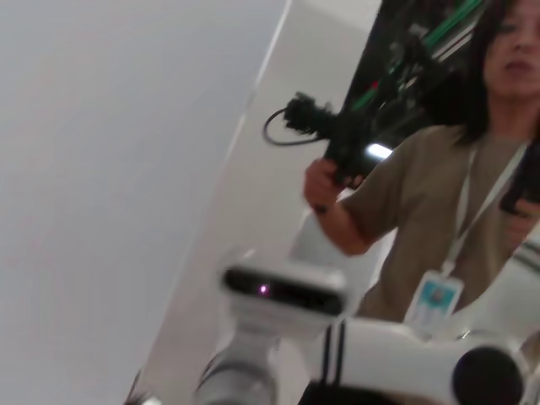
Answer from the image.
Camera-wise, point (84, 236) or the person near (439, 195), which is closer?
point (84, 236)
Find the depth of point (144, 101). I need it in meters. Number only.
0.732
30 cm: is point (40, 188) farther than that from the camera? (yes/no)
yes
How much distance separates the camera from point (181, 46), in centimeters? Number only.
75.0
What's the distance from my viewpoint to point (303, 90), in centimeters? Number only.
194.4
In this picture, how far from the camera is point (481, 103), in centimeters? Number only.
95.3
